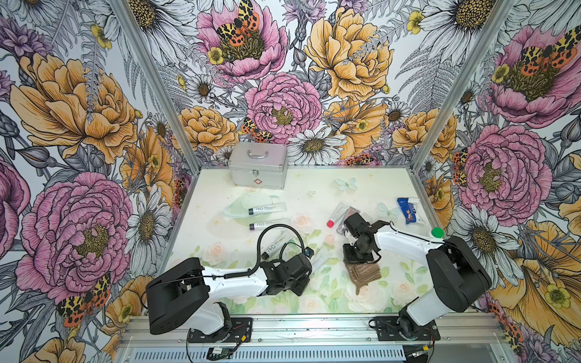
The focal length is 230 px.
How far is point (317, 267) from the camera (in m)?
0.880
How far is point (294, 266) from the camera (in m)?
0.657
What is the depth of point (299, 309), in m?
0.799
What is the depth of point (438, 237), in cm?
87.1
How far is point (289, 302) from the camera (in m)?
0.813
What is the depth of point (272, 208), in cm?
105.2
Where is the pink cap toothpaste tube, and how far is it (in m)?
(343, 207), 1.066 m
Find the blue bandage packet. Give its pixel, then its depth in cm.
(409, 211), 101.9 cm
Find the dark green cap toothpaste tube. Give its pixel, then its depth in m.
(272, 208), 1.054 m
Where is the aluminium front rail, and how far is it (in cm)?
(489, 343), 73.6 cm
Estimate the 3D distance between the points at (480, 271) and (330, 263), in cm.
51.5
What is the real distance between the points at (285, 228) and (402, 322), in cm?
44.1
